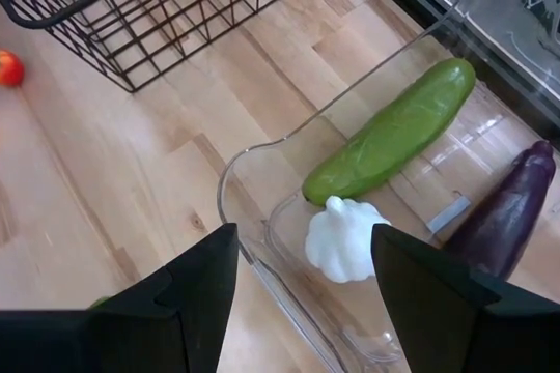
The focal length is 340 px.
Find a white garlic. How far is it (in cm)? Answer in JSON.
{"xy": [343, 238], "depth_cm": 21.5}
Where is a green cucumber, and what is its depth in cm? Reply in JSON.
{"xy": [392, 131], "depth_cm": 24.2}
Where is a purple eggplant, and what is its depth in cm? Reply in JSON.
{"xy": [500, 202], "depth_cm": 23.2}
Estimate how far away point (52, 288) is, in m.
0.271
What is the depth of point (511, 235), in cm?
22.1
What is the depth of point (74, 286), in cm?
27.0
